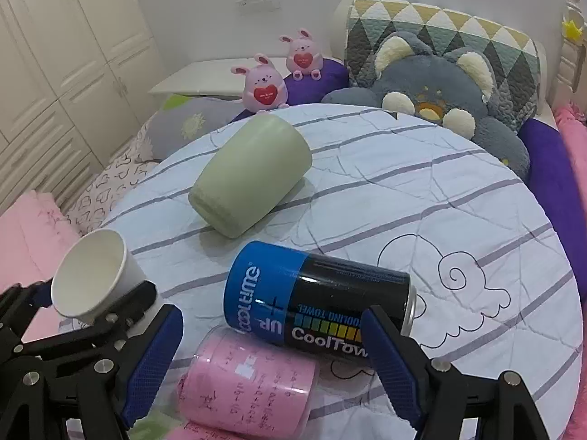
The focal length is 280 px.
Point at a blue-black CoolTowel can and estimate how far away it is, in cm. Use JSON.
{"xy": [296, 299], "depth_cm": 15.1}
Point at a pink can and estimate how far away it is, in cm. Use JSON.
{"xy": [246, 385], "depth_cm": 12.9}
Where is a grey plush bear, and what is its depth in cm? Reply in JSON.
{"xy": [450, 90], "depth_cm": 54.6}
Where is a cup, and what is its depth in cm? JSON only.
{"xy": [97, 271], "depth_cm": 19.2}
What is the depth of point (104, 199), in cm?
110.6
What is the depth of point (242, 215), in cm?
22.9
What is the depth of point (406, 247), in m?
0.215
